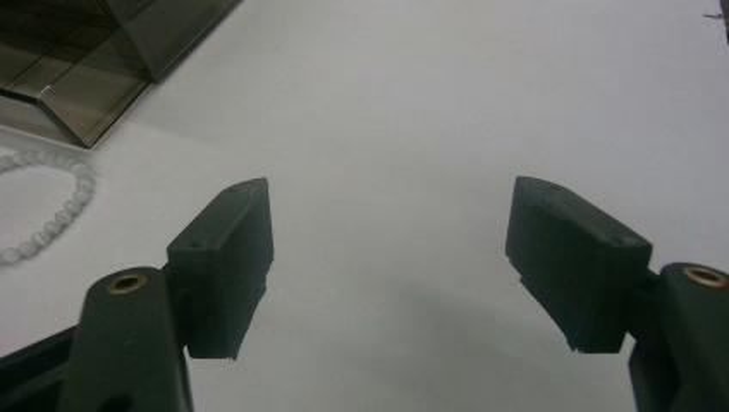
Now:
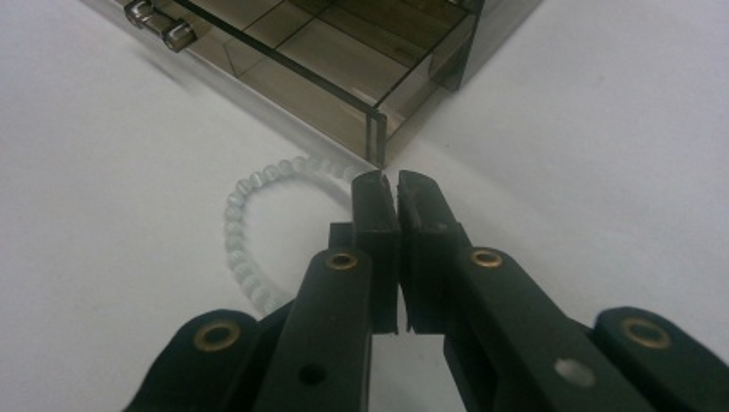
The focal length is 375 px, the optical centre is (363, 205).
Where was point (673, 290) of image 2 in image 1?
[307, 171]
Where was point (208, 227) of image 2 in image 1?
out of view
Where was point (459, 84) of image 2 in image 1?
[155, 76]
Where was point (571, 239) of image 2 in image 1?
[236, 158]
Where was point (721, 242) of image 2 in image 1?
[346, 132]
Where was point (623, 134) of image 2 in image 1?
[286, 80]
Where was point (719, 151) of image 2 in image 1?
[354, 75]
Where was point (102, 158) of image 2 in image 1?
out of view
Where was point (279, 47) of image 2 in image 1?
[10, 83]
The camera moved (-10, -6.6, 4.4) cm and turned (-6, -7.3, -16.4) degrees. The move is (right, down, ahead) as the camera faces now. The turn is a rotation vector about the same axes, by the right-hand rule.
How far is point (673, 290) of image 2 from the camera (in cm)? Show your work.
Same point in image 1: (307, 171)
Lens distortion: small
Corrected for the turn = (307, 171) rotated by (6, 7.3, 16.4) degrees = (372, 124)
Shift in x = 372 - 673 = -301 px
Pixels from centre = 372 - 363 = 9 px
Depth = (focal length * move right - pixels from centre * move ahead) / shift = (375 * (-10) - 9 * 4.4) / (-301) = (-3750 - 39.6) / (-301) = -3789.6 / (-301) = 12.6 cm
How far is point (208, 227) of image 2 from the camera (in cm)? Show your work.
Same point in image 1: out of view, so can't triangulate
Depth ≈ 13.5 cm
